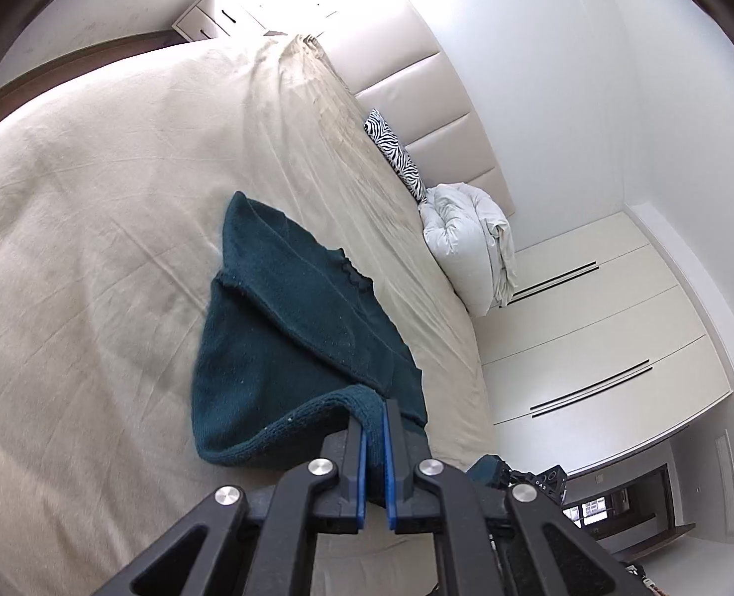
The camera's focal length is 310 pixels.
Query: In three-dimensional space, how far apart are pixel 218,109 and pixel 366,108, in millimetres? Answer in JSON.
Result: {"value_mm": 1519}
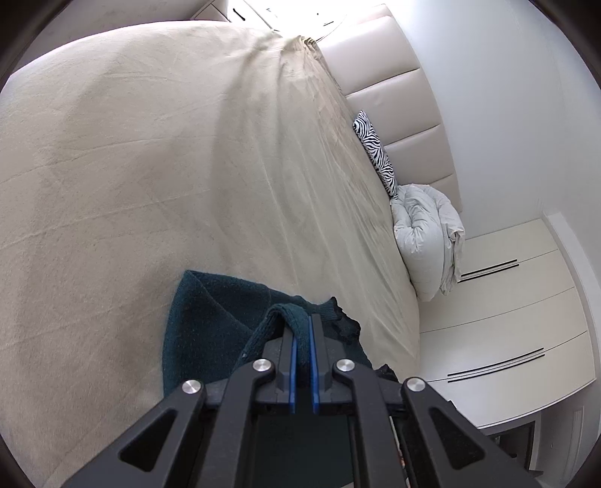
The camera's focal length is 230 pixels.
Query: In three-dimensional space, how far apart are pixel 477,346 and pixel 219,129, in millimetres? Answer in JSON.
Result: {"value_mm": 2298}
